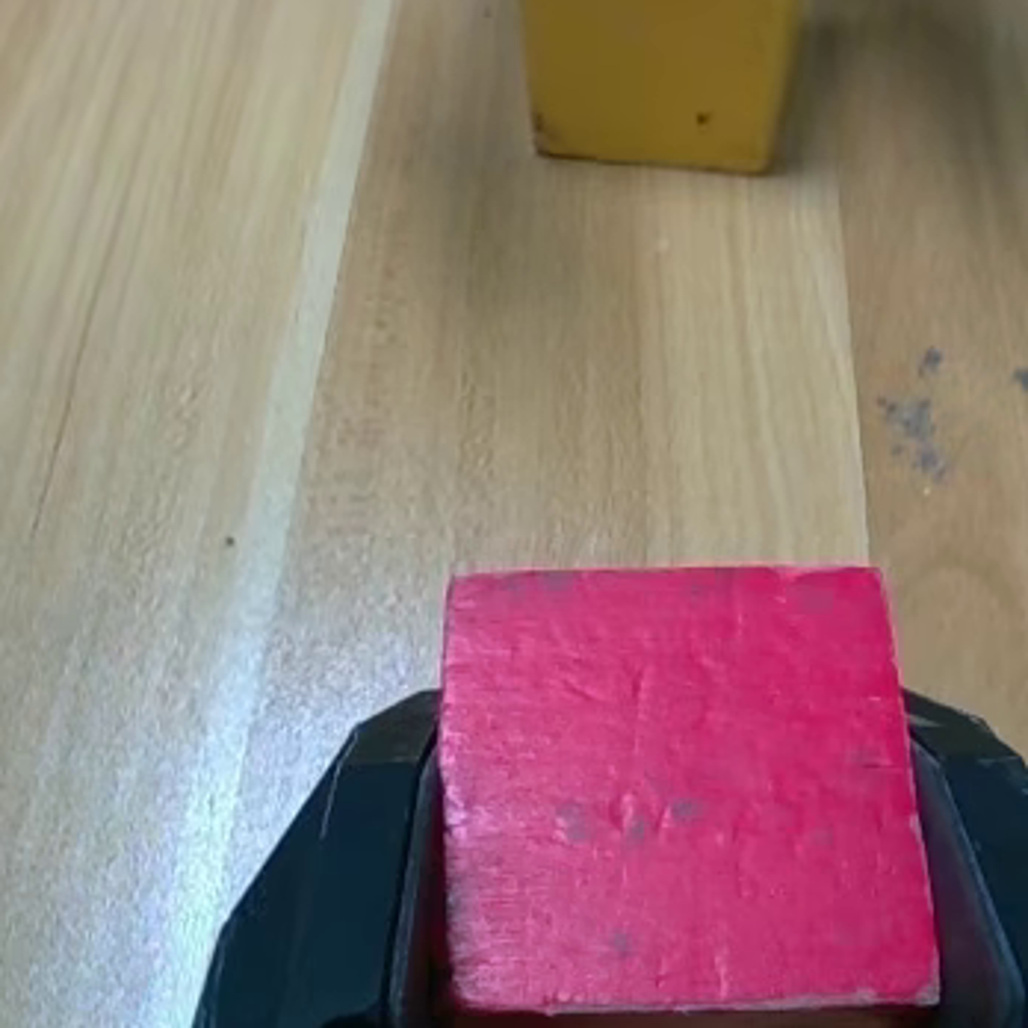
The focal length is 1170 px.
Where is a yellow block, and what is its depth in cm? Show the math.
Location: (651, 66)
Edge pixels: (530, 73), (787, 73)
Apparent size = 787 - 530 = 257 px
Physical size ~ 4.0 cm
Distance from the camera = focal length * physical size / apparent size = 1170 * 4.0 / 257 = 18.2 cm
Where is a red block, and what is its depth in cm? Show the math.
Location: (689, 884)
Edge pixels: (446, 833), (915, 819)
Apparent size = sqrt((915 - 446)**2 + (833 - 819)**2) = 469 px
Physical size ~ 4.2 cm
Distance from the camera = focal length * physical size / apparent size = 1170 * 4.2 / 469 = 10.5 cm
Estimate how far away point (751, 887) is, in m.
0.101
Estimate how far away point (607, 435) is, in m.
0.168
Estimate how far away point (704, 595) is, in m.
0.115
